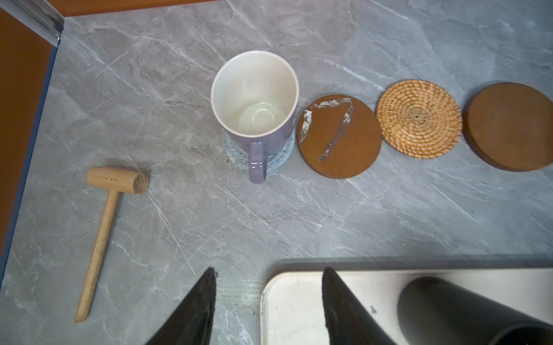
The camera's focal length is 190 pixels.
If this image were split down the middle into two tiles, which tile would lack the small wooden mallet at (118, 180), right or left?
right
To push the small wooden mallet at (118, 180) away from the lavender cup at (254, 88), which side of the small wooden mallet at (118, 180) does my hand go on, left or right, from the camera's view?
right
